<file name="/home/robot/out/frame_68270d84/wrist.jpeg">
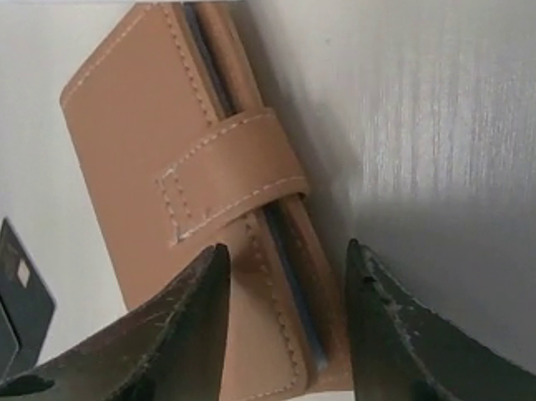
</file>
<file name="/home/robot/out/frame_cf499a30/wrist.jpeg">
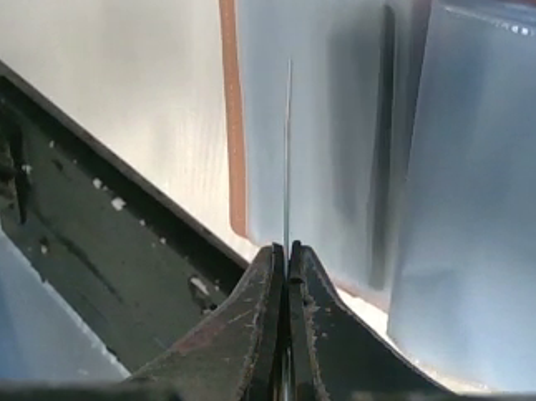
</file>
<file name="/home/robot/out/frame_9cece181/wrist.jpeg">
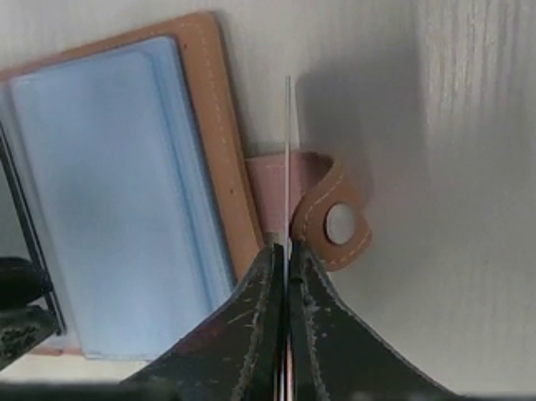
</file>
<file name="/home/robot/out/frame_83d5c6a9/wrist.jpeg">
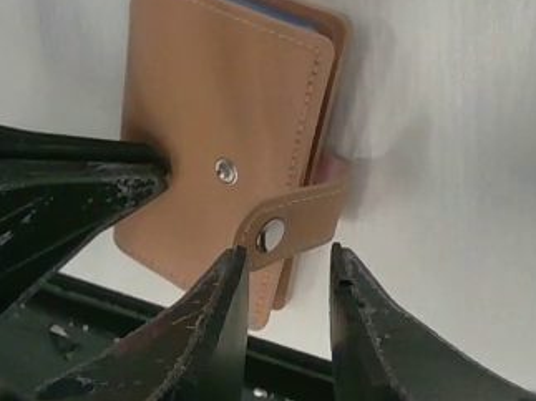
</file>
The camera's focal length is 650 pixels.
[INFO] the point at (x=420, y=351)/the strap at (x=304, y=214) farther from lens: The strap at (x=304, y=214)
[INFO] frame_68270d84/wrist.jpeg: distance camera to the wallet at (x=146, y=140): 17.1 centimeters
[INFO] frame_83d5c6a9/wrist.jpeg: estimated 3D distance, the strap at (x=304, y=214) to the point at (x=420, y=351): 8.9 centimeters
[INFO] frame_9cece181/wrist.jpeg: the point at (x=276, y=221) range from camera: 17.9 centimeters
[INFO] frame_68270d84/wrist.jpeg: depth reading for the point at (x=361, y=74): 14.1 centimeters
